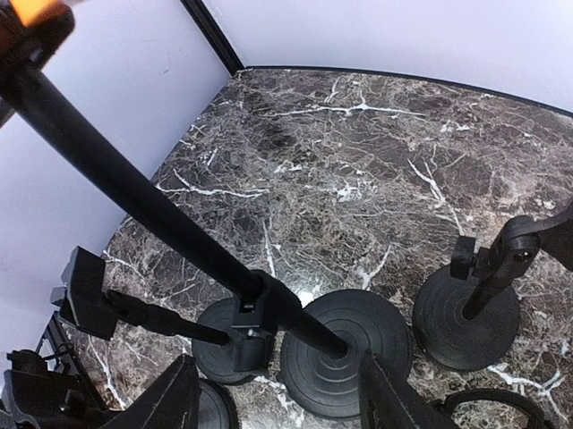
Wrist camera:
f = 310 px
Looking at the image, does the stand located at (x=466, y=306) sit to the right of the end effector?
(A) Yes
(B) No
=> (A) Yes
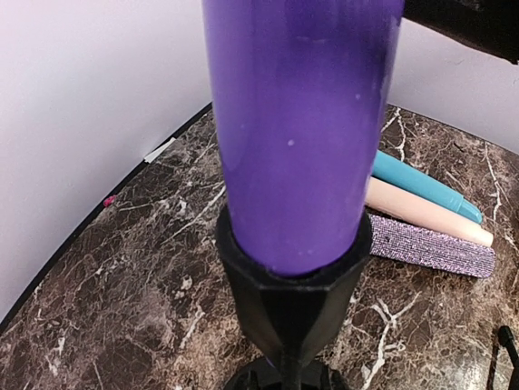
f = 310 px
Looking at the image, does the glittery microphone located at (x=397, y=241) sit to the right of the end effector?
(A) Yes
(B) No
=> (A) Yes
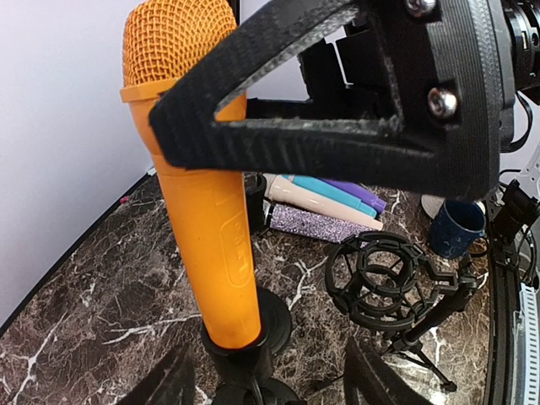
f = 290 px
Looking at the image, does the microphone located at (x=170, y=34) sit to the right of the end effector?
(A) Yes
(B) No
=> (B) No
